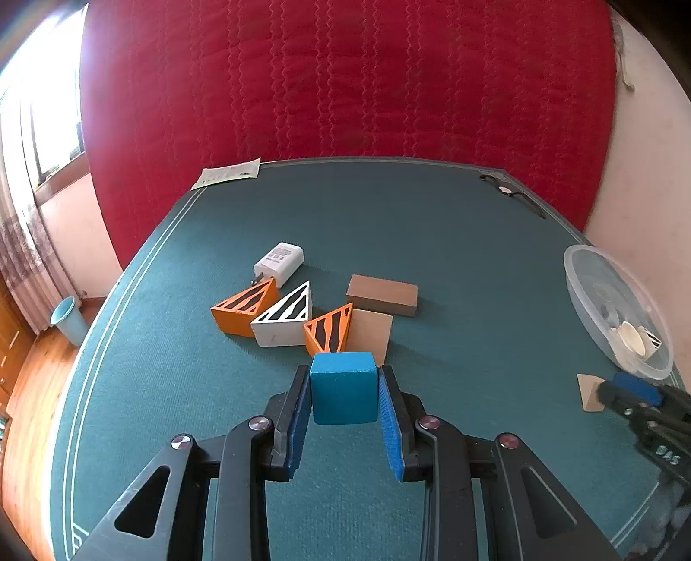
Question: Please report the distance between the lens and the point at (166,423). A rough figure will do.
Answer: 15 cm

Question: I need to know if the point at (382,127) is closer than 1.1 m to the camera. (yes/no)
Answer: Yes

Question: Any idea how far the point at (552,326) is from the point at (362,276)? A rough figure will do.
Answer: 20 cm

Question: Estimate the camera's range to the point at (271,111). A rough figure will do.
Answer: 46 cm

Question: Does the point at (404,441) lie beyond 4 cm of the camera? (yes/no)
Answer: Yes

